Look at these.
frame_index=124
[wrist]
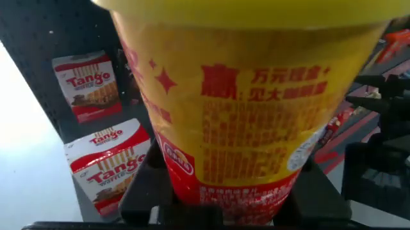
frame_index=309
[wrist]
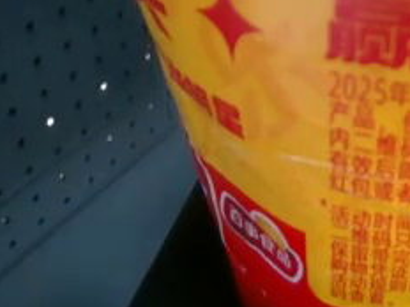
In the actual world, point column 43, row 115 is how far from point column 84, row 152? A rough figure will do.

2 in

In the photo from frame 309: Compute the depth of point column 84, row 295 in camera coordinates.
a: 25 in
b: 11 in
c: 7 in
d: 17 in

d

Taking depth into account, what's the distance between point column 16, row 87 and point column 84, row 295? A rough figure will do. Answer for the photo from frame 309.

6 in

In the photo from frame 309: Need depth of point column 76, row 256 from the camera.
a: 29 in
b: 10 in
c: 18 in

c

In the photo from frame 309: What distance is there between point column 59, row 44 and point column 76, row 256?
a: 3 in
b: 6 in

b

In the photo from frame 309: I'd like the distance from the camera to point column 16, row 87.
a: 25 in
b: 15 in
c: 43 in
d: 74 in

b

